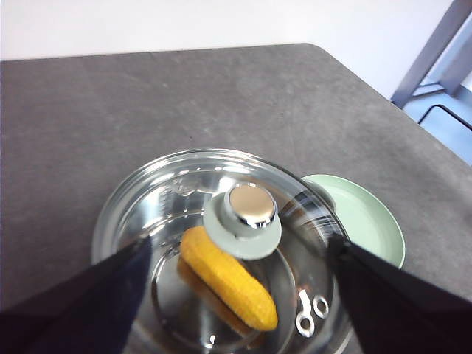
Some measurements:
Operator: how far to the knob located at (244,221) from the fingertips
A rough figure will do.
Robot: It's 0.13 m.
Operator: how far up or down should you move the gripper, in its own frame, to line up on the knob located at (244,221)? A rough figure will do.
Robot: Move the gripper 0.05 m down.
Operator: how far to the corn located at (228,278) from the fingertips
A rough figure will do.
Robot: It's 0.20 m.
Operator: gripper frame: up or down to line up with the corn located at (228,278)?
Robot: It's down.
